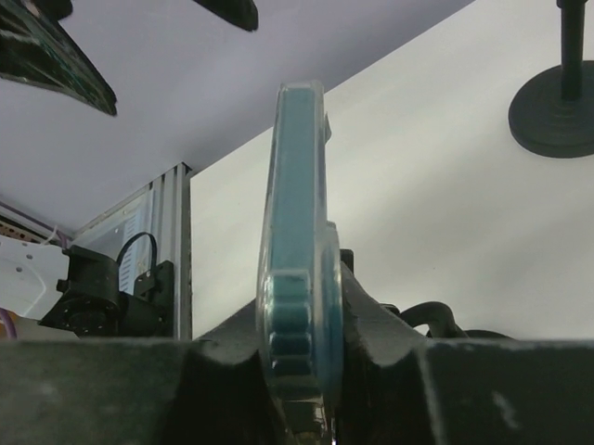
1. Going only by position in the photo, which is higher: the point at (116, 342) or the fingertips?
In the photo, the fingertips appear higher than the point at (116, 342).
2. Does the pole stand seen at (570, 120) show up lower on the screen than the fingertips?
No.
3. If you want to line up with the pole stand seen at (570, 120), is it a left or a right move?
In the photo, the pole stand seen at (570, 120) is found to the right of the gripper.
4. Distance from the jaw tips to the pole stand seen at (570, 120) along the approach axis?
In the gripper's forward direction, the gap from the tips to the pole stand seen at (570, 120) measures 0.228 meters.
